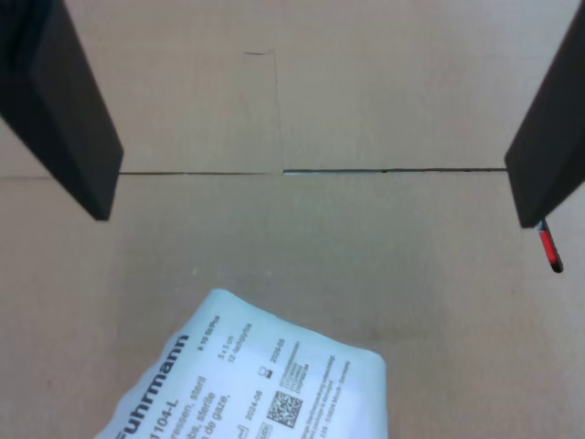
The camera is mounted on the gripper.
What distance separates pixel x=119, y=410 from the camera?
7 in
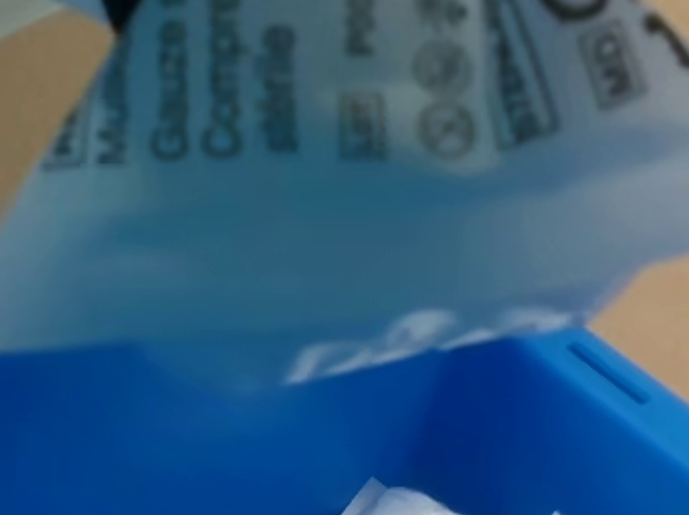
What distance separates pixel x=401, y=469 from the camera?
13 in
